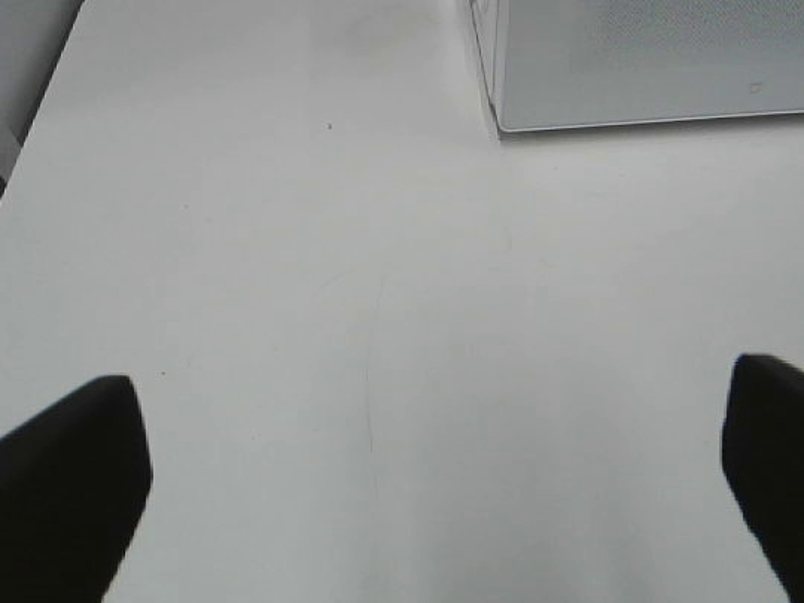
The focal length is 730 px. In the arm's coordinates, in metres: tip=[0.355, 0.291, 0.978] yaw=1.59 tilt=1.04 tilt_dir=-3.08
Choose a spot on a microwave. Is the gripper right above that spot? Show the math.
Microwave: at (594, 37)
Where the gripper would land: below the picture
Error right in the picture ≈ 0.094 m
Error up in the picture ≈ 0.366 m
Picture right, in the arm's axes = (cos(yaw), sin(yaw)) = (cos(1.59), sin(1.59)) = (-0.019, 1.000)
Picture up, in the arm's axes = (-sin(yaw), cos(yaw)) = (-1.000, -0.019)
Move = error right * picture right + error up * picture up = 0.094 * (-0.019, 1.000) + 0.366 * (-1.000, -0.019) = (-0.368, 0.087) m
Goal = tip + move = (0.355, 0.291) + (-0.368, 0.087) = (-0.013, 0.378) m
Distance to move = sqrt((-0.368)^2 + 0.087^2) = 0.378 m
Lined up (within 0.02 m)? 0.378 >= 0.02, so no
